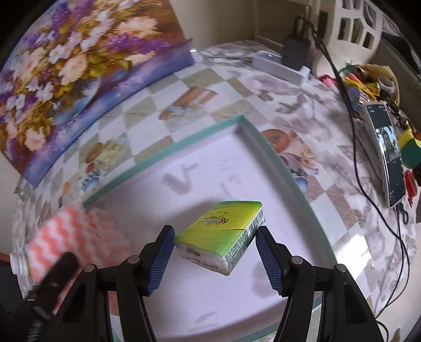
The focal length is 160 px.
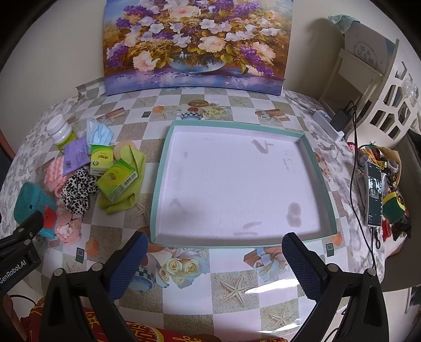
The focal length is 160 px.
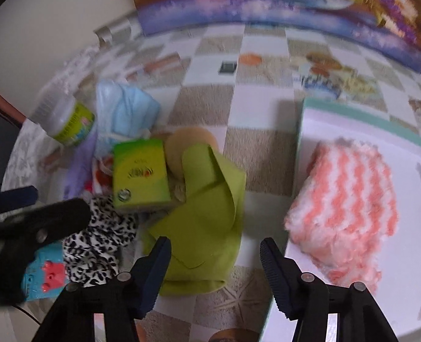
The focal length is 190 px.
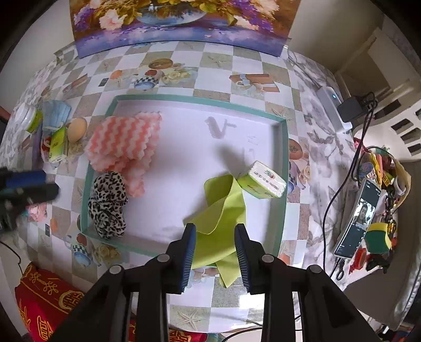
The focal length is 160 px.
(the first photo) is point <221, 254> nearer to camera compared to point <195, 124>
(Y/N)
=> Y
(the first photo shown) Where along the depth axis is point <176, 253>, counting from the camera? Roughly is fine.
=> around 7 in
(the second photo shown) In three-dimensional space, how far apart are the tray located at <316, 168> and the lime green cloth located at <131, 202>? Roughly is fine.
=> around 14 in
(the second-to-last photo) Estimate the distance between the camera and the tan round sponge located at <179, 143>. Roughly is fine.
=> around 7 in
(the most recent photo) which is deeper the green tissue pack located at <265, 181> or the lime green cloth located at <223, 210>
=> the lime green cloth
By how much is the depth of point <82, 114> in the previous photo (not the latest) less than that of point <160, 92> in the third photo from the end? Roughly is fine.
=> 9 in
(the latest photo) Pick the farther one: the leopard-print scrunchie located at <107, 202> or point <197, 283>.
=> point <197, 283>
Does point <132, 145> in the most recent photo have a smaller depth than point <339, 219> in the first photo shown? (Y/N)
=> N
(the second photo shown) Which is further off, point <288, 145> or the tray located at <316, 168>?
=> point <288, 145>
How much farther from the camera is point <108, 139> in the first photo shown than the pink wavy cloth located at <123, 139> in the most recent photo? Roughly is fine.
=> 2 in
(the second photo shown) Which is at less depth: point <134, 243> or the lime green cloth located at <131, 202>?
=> point <134, 243>
